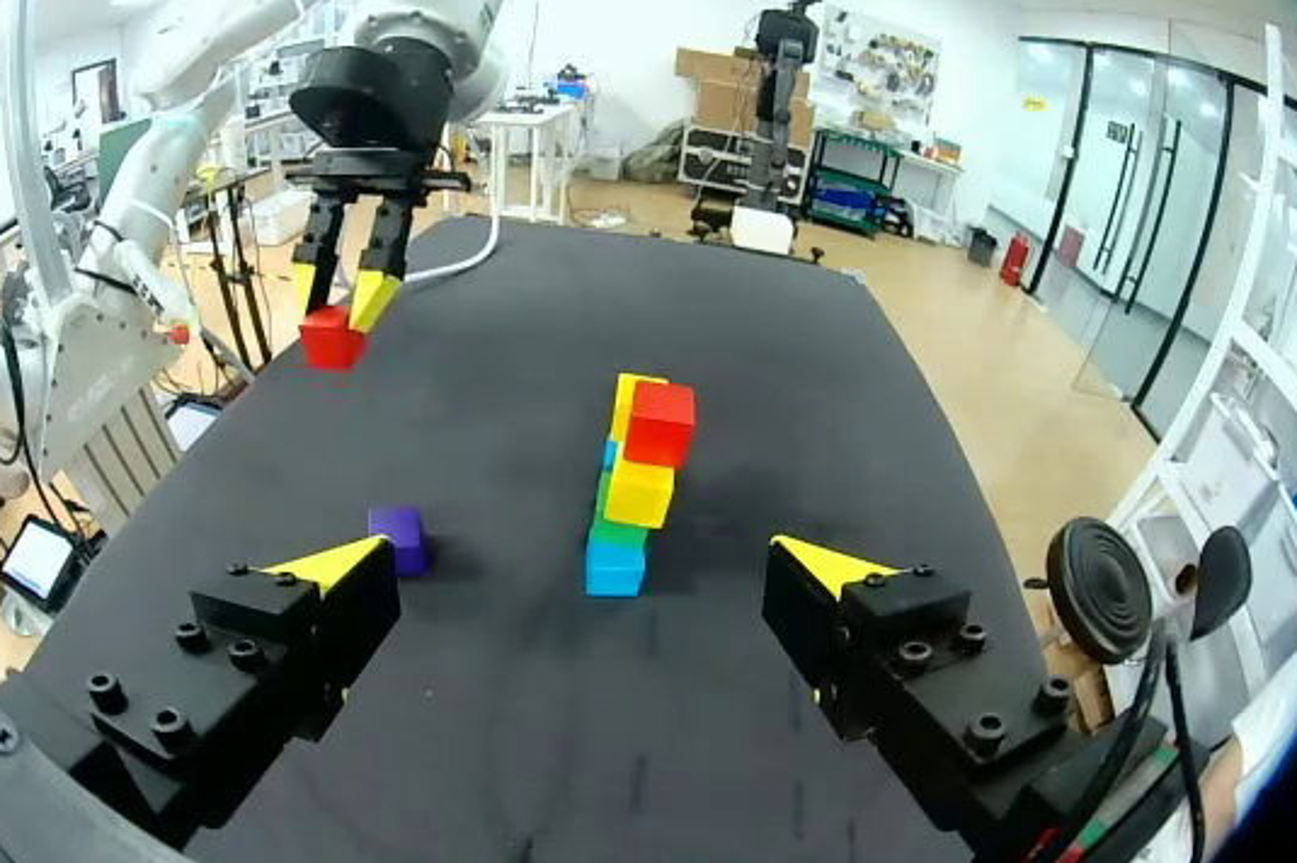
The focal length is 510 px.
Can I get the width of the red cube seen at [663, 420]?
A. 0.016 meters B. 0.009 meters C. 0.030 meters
C.
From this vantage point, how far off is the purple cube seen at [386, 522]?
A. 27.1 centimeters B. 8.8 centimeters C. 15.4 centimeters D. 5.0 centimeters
A.
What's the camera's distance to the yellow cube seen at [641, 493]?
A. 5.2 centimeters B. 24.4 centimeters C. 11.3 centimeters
B.
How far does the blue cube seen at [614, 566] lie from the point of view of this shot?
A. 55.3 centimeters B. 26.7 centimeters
B.
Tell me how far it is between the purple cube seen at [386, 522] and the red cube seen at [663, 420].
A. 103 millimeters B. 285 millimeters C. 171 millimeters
C.
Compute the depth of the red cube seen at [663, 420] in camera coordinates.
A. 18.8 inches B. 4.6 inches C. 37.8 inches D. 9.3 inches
D.
